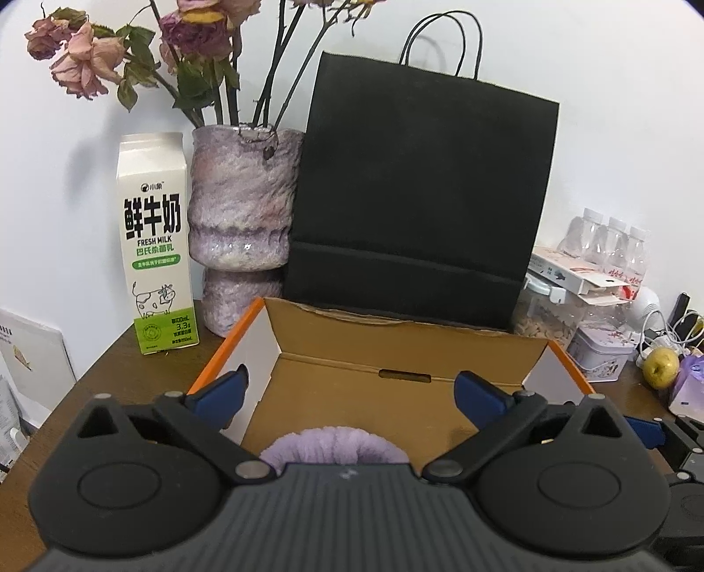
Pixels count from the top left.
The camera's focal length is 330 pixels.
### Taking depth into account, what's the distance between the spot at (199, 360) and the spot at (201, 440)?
About 11.3 inches.

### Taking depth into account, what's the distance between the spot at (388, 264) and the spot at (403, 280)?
About 0.9 inches.

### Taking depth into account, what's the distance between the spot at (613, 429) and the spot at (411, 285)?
About 10.9 inches.

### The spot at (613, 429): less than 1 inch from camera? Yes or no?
No.

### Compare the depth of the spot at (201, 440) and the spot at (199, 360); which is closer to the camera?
The spot at (201, 440).

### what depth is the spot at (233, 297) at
About 13.6 inches.

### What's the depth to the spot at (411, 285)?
About 13.2 inches.

